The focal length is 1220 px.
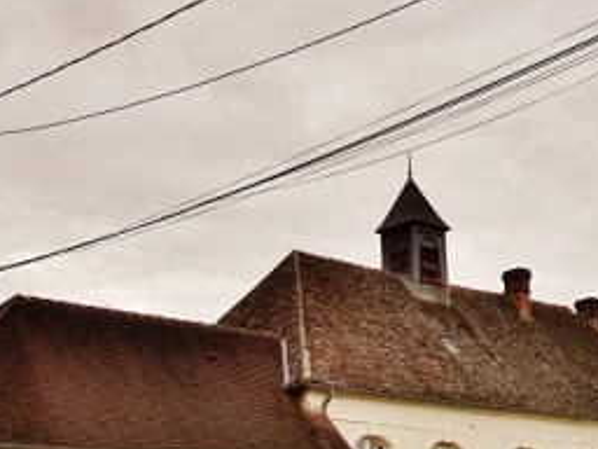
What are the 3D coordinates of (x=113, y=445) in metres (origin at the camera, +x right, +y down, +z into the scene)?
(-2.72, 3.30, 19.32)

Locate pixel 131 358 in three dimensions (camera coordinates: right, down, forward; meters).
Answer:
(-2.75, 2.26, 21.56)

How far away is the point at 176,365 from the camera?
72.2 ft

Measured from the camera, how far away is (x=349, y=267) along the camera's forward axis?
28787mm

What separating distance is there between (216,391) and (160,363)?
42.6 inches

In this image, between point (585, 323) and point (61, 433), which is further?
point (585, 323)

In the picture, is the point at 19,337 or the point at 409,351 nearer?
the point at 19,337

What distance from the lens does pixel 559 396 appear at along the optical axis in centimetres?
2823

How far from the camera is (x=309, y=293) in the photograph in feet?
86.7

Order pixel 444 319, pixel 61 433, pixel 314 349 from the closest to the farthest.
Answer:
pixel 61 433
pixel 314 349
pixel 444 319

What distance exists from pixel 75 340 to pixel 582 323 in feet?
56.1

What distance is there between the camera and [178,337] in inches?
898

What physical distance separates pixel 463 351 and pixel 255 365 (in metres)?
6.39

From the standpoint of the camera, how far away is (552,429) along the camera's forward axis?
90.5 ft

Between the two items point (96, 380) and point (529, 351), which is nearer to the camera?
point (96, 380)

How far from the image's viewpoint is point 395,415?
24607mm

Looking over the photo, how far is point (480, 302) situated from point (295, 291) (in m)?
6.78

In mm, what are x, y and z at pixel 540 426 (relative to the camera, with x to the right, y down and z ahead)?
(5446, 4580, 27381)

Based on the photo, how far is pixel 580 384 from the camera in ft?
96.7

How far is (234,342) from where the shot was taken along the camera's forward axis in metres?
23.6

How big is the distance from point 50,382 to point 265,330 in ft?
21.5

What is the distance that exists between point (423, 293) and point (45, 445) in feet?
42.8

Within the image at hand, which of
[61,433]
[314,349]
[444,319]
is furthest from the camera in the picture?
[444,319]
